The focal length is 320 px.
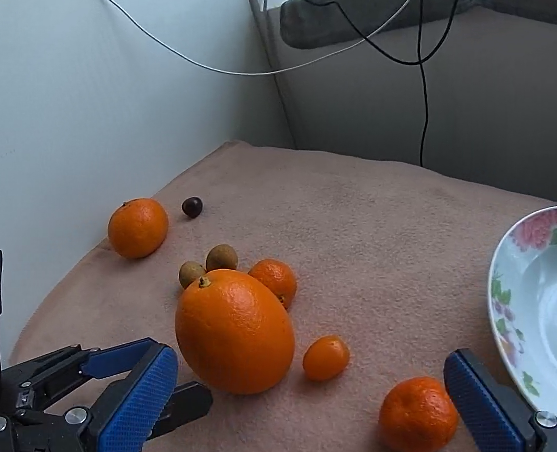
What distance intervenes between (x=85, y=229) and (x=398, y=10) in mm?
464

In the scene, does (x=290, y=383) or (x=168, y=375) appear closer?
(x=168, y=375)

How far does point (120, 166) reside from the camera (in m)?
0.376

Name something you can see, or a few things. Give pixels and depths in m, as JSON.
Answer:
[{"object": "kumquat", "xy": [326, 356], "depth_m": 0.168}, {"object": "big orange", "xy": [235, 338], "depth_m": 0.148}, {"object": "small mandarin", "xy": [418, 416], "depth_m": 0.114}, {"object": "plate", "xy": [511, 293], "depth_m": 0.150}]

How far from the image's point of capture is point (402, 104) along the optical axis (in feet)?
1.329

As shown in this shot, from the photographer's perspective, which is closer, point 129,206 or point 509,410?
point 509,410

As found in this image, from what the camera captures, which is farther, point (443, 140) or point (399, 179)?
point (443, 140)

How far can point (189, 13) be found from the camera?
0.380 meters

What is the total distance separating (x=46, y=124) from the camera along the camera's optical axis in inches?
11.25

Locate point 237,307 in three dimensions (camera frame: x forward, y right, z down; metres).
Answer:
(0.153, -0.021, 0.039)

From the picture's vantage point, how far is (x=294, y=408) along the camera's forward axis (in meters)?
0.165

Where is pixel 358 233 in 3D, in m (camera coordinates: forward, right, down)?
(0.259, 0.065, 0.005)

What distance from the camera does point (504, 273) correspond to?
0.515 feet

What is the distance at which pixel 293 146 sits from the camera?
618mm

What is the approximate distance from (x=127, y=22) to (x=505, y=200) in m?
0.472

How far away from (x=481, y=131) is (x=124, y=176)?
1.532 feet

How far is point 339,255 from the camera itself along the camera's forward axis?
0.813 ft

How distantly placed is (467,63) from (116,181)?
0.460 meters
